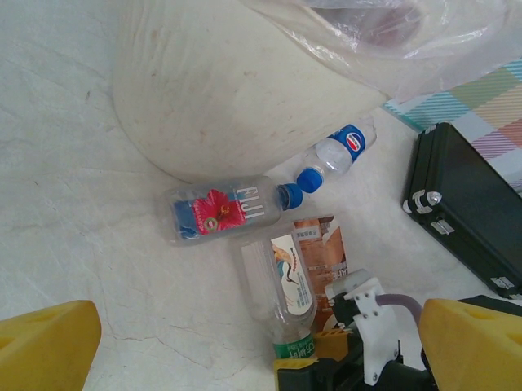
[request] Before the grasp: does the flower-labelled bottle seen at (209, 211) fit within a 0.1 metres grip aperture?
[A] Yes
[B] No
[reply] [A]
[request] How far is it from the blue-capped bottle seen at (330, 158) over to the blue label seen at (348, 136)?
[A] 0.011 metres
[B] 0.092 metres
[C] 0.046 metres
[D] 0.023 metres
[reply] [C]
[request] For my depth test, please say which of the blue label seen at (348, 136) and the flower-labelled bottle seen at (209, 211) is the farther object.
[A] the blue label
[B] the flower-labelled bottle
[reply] [A]
